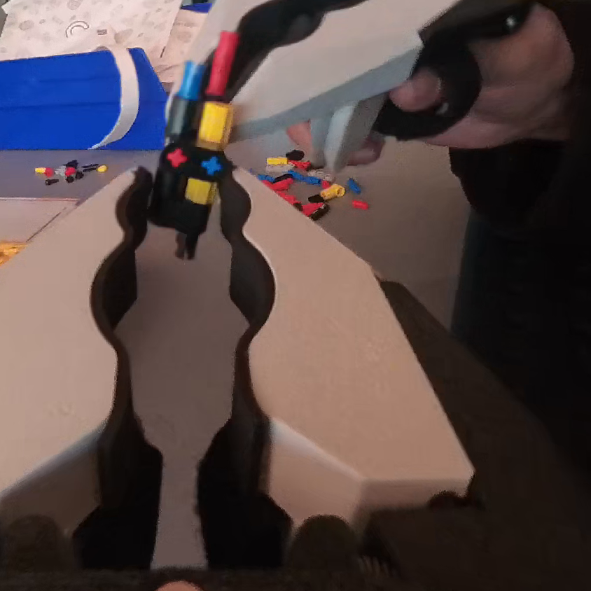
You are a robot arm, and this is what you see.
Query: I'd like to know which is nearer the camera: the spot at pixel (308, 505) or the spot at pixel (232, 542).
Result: the spot at pixel (308, 505)
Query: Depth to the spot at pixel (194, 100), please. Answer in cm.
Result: about 12.9 centimeters
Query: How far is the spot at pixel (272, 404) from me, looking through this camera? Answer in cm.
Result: about 7.7 centimeters
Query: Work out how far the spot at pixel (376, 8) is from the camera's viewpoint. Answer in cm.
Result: about 15.5 centimeters
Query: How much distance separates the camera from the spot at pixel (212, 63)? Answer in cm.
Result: about 13.4 centimeters
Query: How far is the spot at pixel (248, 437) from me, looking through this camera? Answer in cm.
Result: about 7.9 centimeters
